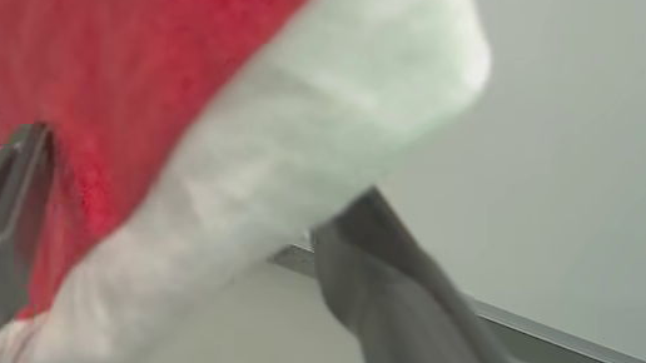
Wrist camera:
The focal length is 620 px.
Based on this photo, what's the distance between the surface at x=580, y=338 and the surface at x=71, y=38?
That's roughly 730 mm.
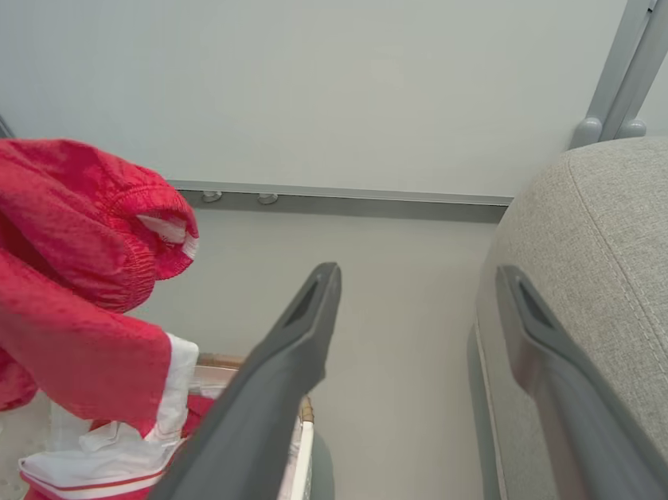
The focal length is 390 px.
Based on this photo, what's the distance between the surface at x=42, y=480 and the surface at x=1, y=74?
That's roughly 610 mm.
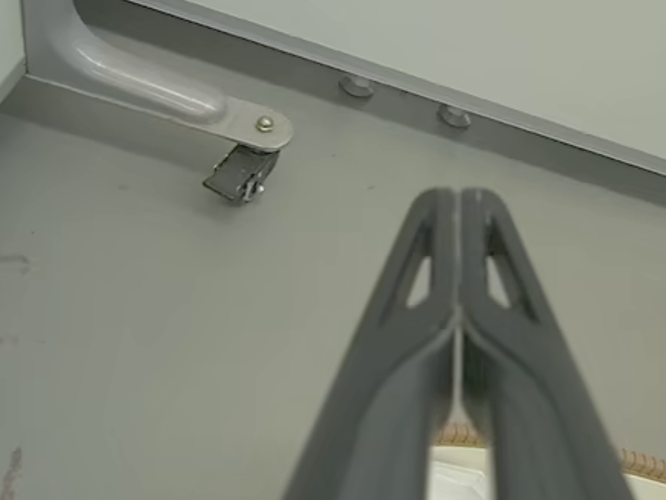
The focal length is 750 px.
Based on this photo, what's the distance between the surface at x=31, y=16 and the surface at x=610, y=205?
That's roughly 584 mm.
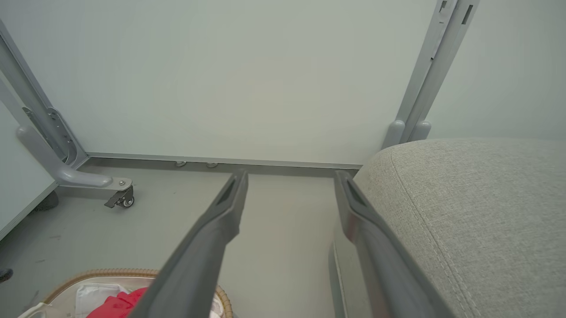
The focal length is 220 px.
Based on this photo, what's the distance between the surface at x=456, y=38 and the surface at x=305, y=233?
That's roughly 562 mm.
